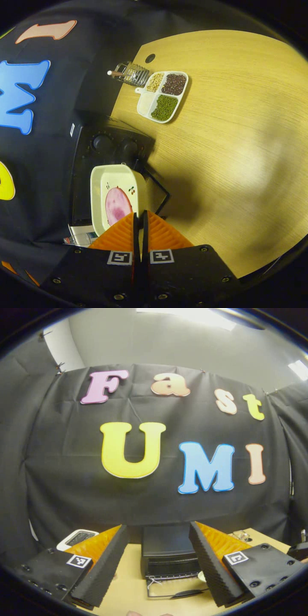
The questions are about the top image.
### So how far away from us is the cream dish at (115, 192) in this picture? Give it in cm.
roughly 19.4 cm

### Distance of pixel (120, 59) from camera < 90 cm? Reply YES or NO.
YES

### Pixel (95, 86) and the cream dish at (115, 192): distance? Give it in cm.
roughly 48.3 cm

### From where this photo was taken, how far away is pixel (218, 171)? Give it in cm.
roughly 21.7 cm

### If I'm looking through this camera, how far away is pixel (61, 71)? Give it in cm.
roughly 33.3 cm

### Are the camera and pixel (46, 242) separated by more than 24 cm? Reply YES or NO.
YES

